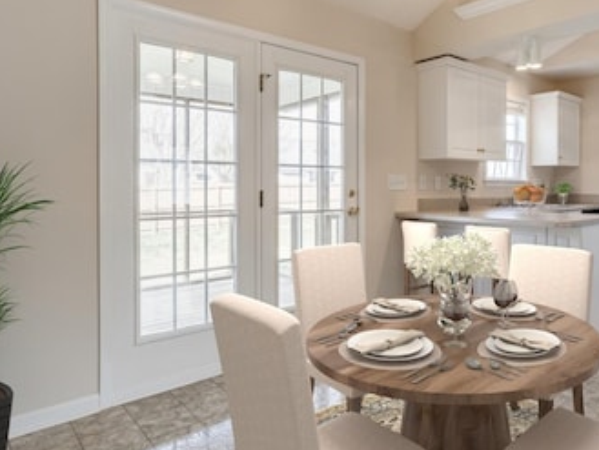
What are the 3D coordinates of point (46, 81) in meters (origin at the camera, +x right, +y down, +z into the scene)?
(-1.19, -0.72, 2.53)

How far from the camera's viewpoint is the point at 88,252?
2705 millimetres

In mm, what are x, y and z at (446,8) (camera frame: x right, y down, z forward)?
(1253, -1835, 3668)

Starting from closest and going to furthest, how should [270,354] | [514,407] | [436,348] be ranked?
[270,354] < [436,348] < [514,407]

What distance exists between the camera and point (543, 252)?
6.76 feet

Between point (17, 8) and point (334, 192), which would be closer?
point (17, 8)

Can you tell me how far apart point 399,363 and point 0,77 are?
7.37 feet

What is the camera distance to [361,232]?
3.77 m

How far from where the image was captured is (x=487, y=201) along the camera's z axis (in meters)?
4.83

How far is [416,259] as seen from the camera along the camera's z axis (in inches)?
64.6

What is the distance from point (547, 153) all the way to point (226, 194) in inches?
153

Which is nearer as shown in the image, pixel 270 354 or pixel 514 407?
pixel 270 354

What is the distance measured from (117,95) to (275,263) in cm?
141

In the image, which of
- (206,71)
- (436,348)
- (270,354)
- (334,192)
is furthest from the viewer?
(334,192)

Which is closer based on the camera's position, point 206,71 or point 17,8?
point 17,8

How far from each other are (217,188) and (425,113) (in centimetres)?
200

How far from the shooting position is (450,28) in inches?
143

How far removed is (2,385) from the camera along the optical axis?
230cm

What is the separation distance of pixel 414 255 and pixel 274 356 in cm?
76

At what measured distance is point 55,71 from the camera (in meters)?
2.54

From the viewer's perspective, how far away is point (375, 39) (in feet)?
12.1

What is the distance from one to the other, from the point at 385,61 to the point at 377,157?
82 cm

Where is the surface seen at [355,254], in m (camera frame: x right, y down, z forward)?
(0.31, 0.14, 2.39)
